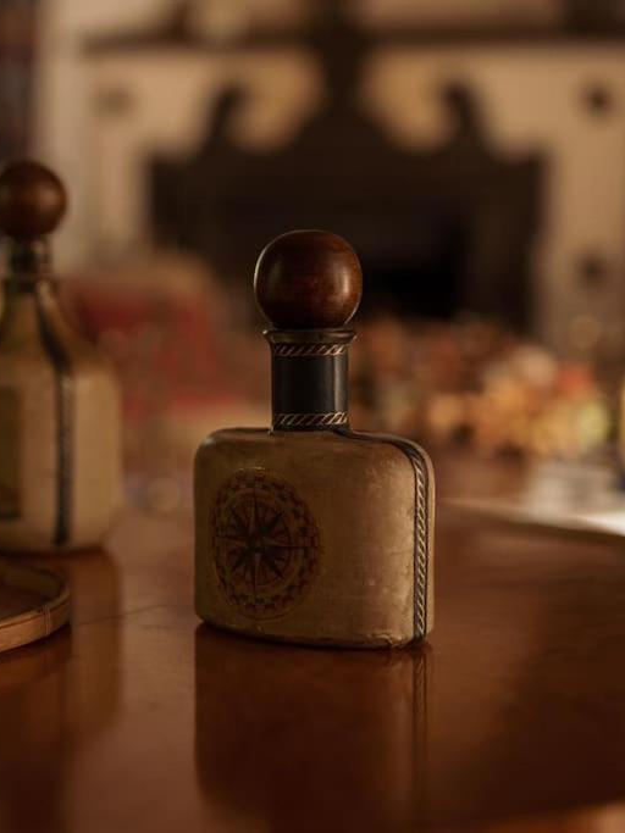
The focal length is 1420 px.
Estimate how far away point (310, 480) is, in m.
0.72
